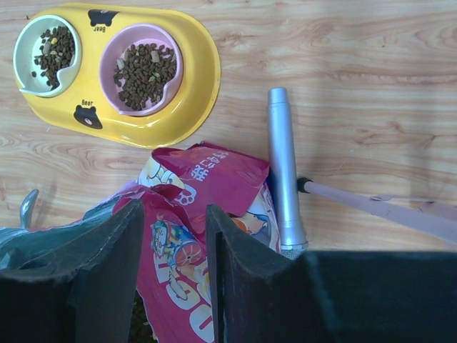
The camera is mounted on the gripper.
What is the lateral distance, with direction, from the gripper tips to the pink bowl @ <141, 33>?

6.0 centimetres to the left.

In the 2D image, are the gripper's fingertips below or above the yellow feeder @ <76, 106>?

Below.

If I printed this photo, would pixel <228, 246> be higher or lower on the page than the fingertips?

Lower.

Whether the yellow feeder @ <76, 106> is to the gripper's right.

No.

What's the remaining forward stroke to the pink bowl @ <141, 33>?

Around 35.2 centimetres.

